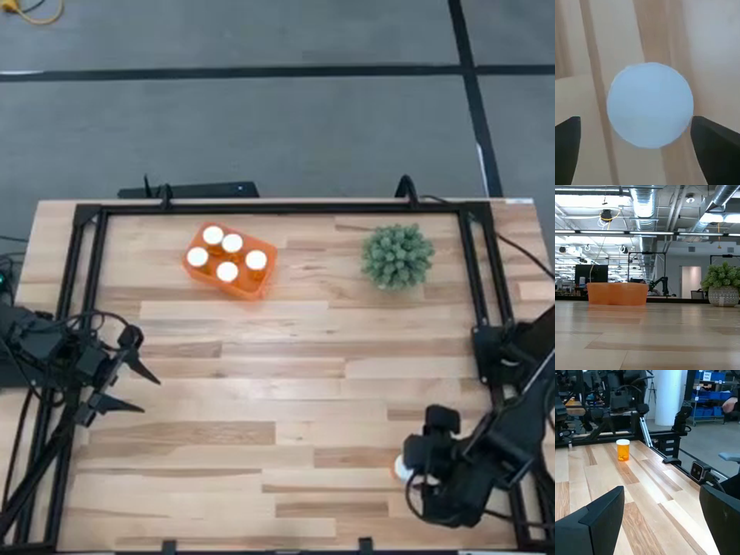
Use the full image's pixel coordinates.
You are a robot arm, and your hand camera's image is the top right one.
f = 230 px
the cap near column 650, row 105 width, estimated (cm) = 5
